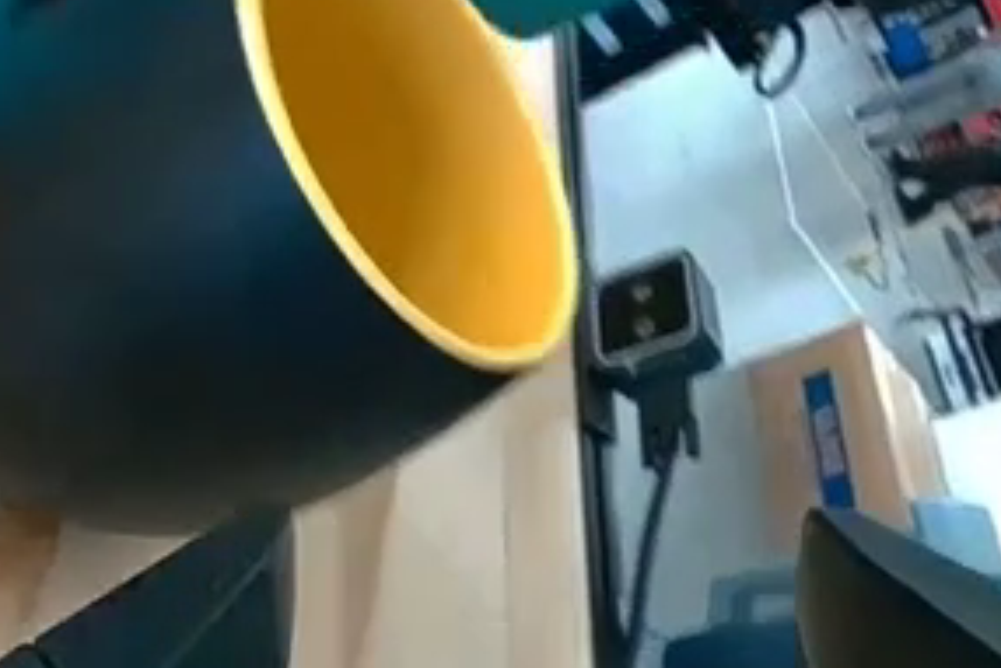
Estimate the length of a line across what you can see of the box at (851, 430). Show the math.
True span ≈ 51.3 cm
Endpoints: (760, 445), (930, 418)
Apparent span = sqrt((930 - 760)^2 + (445 - 418)^2) = 172 px
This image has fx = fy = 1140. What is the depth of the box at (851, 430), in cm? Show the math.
Depth = focal length * true span / apparent span = 1140 * 51.3 / 172 = 340.0 cm
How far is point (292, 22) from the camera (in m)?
0.217
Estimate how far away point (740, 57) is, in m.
0.886
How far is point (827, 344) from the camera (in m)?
3.299
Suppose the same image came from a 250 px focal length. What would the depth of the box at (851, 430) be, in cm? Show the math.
Depth = focal length * true span / apparent span = 250 * 51.3 / 172 = 74.6 cm
